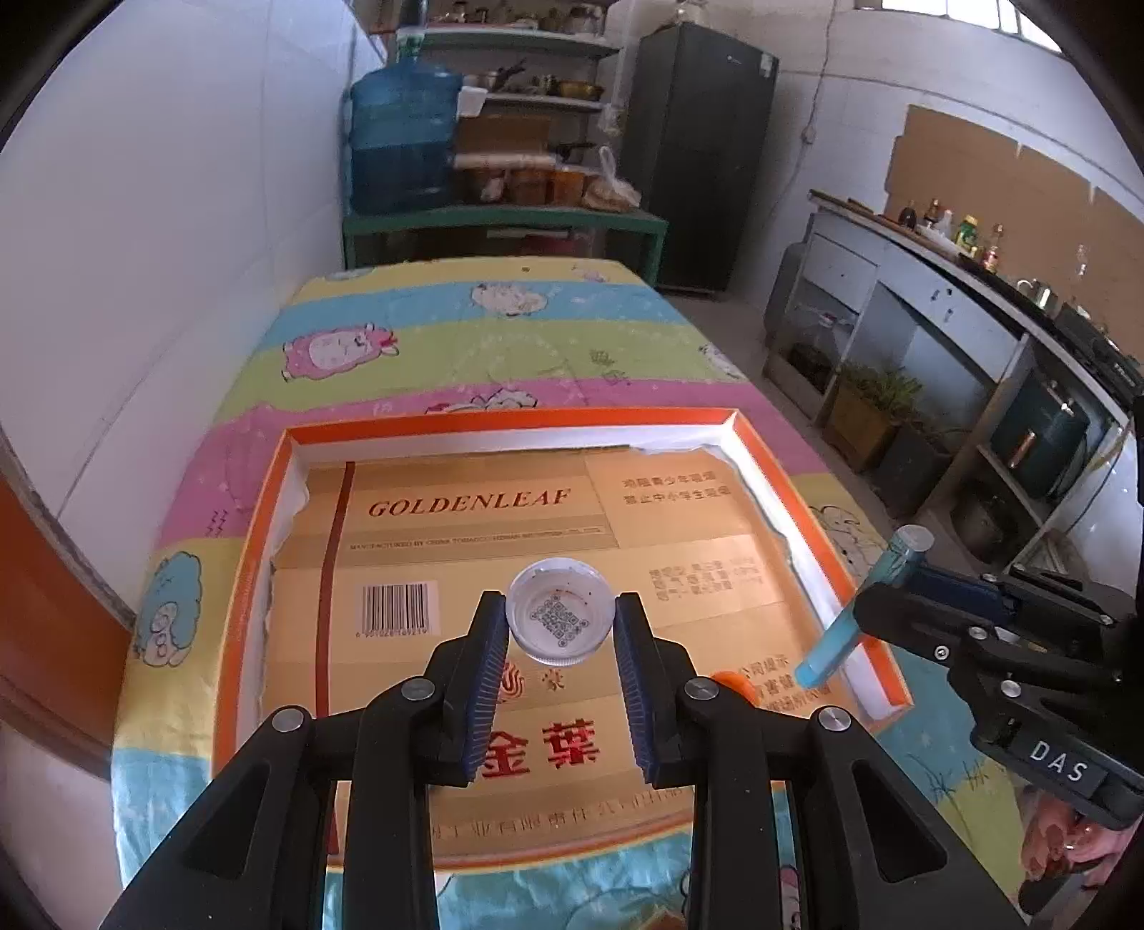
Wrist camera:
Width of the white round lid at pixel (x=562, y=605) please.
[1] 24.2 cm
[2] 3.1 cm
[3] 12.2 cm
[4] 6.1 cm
[2] 3.1 cm

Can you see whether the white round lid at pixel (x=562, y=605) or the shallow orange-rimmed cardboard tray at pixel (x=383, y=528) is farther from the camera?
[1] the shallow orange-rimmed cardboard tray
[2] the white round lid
[1] the shallow orange-rimmed cardboard tray

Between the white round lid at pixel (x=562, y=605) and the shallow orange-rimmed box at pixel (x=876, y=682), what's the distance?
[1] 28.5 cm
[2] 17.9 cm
[2] 17.9 cm

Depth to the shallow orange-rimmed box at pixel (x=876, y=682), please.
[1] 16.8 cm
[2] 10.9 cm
[1] 16.8 cm

